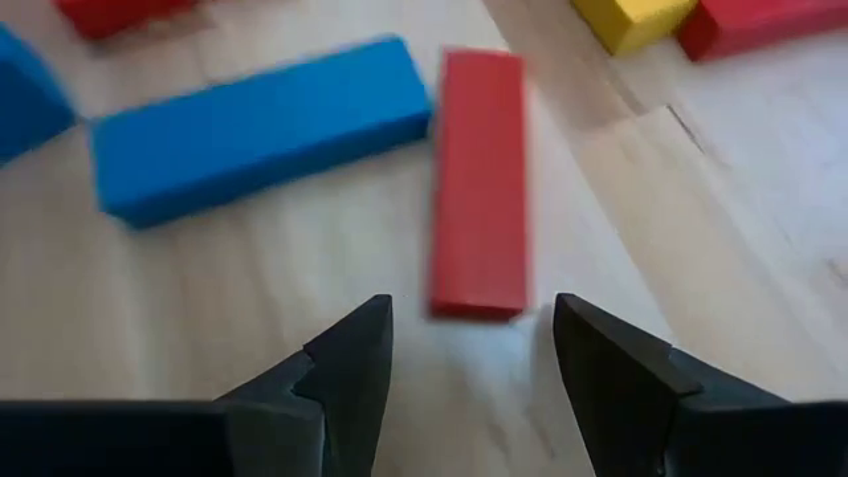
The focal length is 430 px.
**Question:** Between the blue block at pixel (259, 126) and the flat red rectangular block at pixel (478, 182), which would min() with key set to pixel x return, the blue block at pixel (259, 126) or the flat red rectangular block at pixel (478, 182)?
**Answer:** The blue block

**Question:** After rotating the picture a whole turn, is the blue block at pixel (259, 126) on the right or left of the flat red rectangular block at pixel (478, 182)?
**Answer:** Left

